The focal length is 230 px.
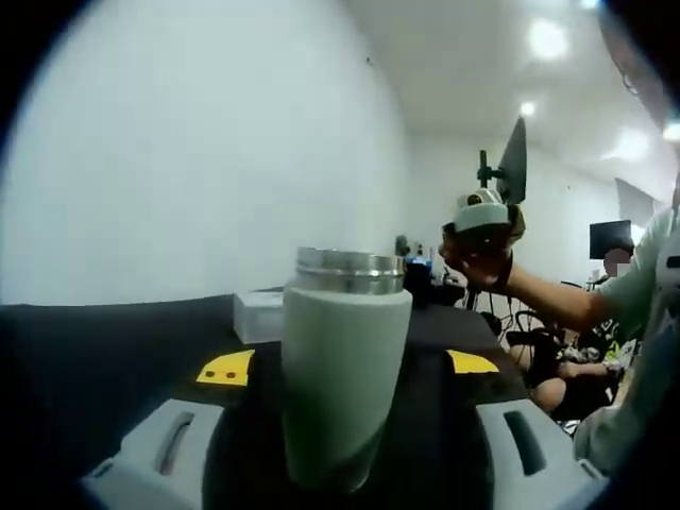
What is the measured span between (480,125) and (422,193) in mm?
1100

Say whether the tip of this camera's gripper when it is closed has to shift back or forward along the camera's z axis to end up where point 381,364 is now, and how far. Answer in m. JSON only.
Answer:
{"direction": "back", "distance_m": 0.046}

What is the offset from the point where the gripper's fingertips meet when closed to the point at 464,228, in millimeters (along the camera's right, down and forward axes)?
(112, -74, 58)

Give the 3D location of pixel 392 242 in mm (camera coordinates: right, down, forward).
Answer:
(464, -121, 2119)

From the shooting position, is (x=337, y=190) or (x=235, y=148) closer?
(x=235, y=148)

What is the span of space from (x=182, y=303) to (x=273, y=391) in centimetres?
34.7

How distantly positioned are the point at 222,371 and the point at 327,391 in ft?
0.167

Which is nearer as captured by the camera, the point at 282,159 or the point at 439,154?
the point at 282,159

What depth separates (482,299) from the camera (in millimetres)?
2137

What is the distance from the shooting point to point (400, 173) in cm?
204.9

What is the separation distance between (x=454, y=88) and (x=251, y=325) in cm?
227.9

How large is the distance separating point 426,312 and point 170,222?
719 mm

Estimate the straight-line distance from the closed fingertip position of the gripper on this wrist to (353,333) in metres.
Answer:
0.056

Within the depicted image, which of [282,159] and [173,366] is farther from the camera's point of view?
[282,159]

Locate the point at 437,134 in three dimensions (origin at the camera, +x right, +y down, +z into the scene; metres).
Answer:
(1.104, -1.433, 2.222)

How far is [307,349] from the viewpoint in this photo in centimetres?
7.8

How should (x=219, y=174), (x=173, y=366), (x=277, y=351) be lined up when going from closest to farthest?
(x=173, y=366) < (x=277, y=351) < (x=219, y=174)

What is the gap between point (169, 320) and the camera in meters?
0.297

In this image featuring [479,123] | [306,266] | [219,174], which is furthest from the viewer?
[479,123]

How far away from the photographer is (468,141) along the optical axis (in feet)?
6.809

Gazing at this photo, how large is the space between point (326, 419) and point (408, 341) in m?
0.360

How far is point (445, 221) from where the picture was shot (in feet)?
7.447

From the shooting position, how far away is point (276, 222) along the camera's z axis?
2.344 ft

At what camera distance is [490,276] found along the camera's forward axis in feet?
0.944

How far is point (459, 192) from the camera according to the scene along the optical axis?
2.187 m

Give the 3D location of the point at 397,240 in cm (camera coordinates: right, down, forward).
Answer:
(56.5, -15.5, 231.3)

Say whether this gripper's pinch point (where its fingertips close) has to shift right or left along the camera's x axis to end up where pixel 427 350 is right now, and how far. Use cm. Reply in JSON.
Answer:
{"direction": "right", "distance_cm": 15.1}
